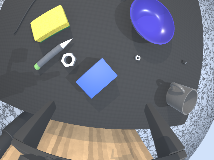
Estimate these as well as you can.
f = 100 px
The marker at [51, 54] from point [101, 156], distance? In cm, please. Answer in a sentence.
That's roughly 61.5cm.

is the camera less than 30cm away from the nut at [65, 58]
yes

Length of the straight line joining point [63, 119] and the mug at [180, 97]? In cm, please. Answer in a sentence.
That's roughly 35.6cm.

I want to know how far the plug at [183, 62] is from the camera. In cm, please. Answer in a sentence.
It's about 27.6cm away.

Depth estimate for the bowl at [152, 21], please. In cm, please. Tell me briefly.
Depth: 23.9cm.

